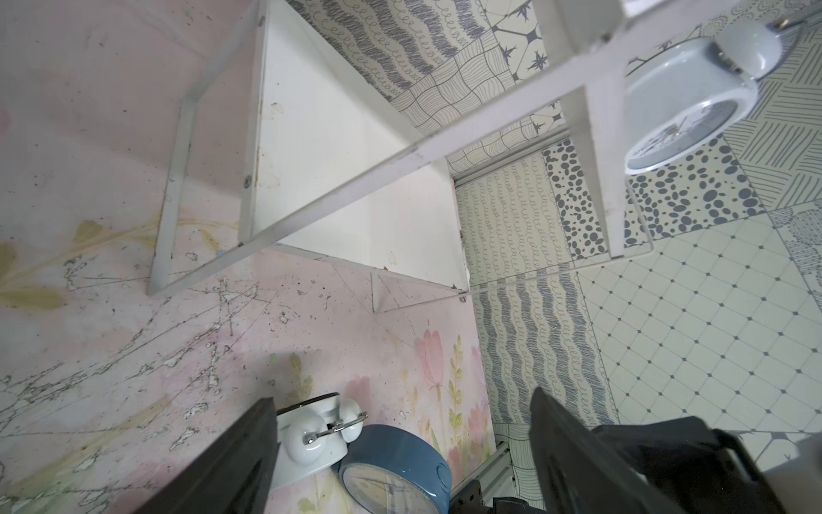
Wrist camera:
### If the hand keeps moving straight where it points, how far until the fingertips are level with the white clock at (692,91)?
0.147 meters

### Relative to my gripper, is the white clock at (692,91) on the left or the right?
right

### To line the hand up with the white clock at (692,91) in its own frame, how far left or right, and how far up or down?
0.186 meters right, 0.090 meters up

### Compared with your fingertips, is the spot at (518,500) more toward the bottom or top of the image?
bottom

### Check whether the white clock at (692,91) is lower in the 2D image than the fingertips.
no

